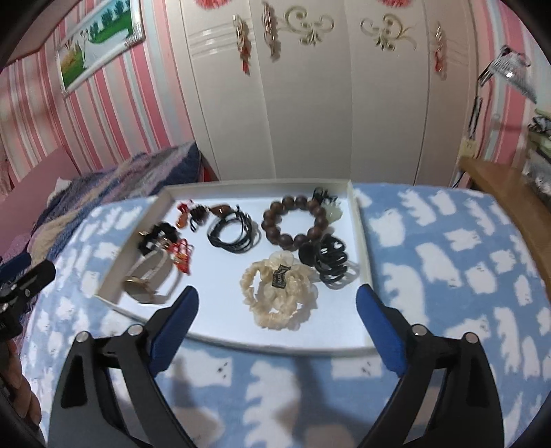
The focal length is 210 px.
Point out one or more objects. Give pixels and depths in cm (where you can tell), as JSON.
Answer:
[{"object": "cream scrunchie", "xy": [261, 286], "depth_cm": 22.9}, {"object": "wooden bead bracelet", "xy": [271, 237]}, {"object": "white tray", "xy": [358, 220], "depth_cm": 24.5}, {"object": "wooden desk", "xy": [509, 186]}, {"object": "white-strap watch", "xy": [151, 275], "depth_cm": 21.7}, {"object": "black cord bracelet", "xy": [220, 241]}]

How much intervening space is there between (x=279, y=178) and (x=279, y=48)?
67.5cm

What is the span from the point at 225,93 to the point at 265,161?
41.1 centimetres

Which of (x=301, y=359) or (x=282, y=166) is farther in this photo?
(x=282, y=166)

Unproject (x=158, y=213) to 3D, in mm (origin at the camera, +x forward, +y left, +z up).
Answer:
(336, 210, 23)

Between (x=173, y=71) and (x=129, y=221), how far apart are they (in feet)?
4.94

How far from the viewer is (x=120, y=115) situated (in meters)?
1.36

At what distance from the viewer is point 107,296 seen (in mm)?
211

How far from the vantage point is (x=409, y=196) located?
308 mm

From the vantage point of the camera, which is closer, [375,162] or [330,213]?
[330,213]

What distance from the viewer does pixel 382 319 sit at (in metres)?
0.08

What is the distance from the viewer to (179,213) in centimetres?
34.4

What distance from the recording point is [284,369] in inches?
6.47

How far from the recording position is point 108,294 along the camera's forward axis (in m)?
0.21

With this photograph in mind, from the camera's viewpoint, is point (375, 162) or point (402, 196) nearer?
point (402, 196)

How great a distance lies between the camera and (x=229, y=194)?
0.35 meters

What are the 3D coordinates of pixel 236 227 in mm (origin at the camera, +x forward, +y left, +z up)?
(305, 57, -2)

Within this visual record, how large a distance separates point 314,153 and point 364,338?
0.97 metres
